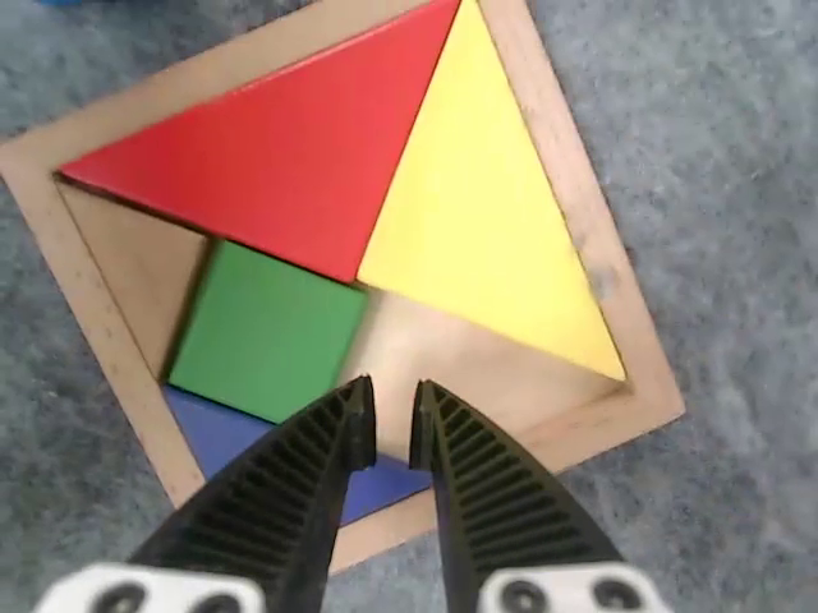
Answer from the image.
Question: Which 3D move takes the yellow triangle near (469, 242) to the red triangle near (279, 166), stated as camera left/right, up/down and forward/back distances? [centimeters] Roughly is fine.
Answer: 4 left, 2 up and 0 back

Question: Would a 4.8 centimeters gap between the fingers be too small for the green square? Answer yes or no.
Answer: No.

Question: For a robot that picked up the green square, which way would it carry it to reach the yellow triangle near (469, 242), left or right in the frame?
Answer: right

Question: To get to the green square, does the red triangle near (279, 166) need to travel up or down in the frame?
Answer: down

